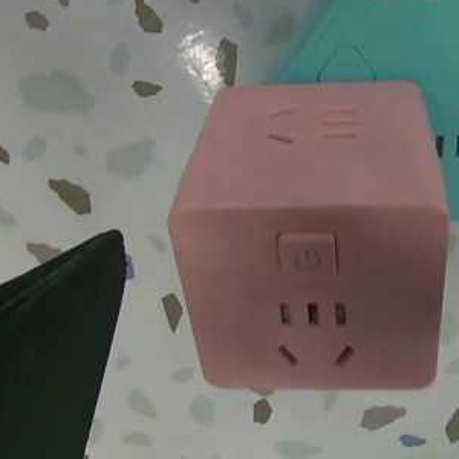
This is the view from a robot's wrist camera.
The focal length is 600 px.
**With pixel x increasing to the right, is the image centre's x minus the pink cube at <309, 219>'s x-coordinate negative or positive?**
Negative.

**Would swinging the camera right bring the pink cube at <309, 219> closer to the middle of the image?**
Yes.

